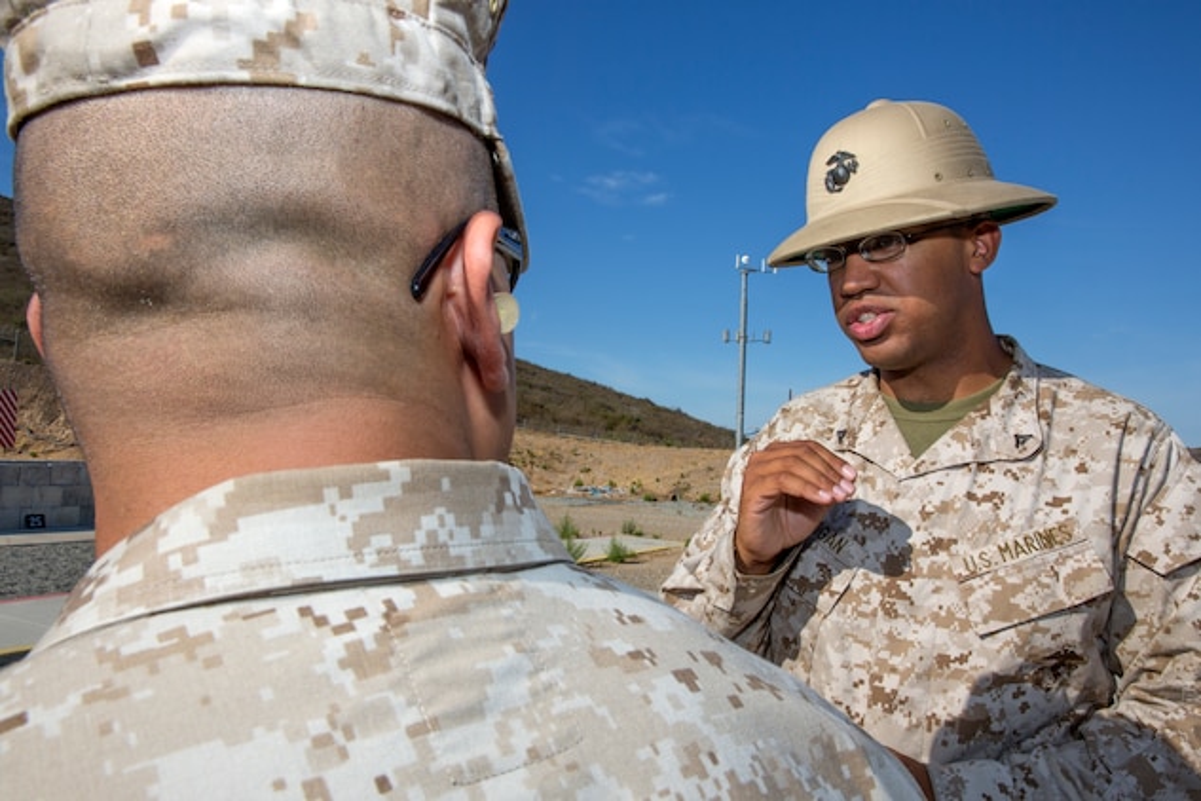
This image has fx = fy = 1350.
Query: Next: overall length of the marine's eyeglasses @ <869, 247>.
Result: ~0.17 m
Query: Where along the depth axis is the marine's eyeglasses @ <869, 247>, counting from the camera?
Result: ~1.41 m
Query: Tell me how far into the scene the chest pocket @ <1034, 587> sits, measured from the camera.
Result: ~1.29 m
